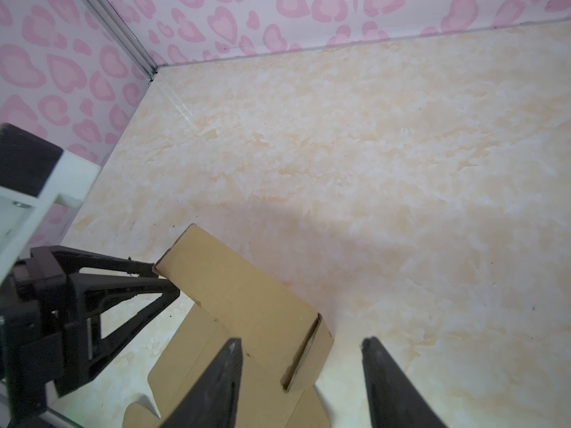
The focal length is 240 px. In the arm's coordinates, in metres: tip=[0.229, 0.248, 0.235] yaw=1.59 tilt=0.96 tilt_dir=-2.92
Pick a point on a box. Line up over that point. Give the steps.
Box: at (246, 306)
Going straight down, the gripper lands at: (348, 344)
Gap right in the picture ≈ -0.063 m
Gap up in the picture ≈ 0.027 m
Picture right, in the arm's axes = (cos(yaw), sin(yaw)) = (cos(1.59), sin(1.59)) = (-0.019, 1.000)
Picture up, in the arm's axes = (-sin(yaw), cos(yaw)) = (-1.000, -0.019)
Move = gap right × picture right + gap up × picture up = -0.063 × (-0.019, 1.000) + 0.027 × (-1.000, -0.019) = (-0.026, -0.064) m
Goal = tip + move = (0.229, 0.248) + (-0.026, -0.064) = (0.203, 0.184) m
Distance to move = √((-0.026)² + (-0.064)²) = 0.069 m
Already lined up (within 0.02 m)? 0.069 ≥ 0.02, so no
